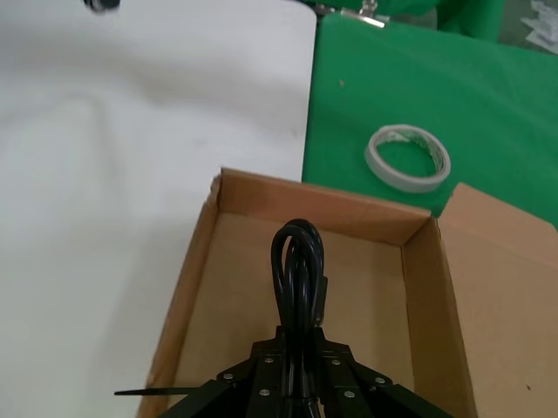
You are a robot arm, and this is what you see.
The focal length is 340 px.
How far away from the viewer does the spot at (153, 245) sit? That's 28.4 cm.
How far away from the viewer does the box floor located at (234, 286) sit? That's 26.7 cm.
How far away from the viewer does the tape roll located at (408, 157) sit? That's 39.4 cm.
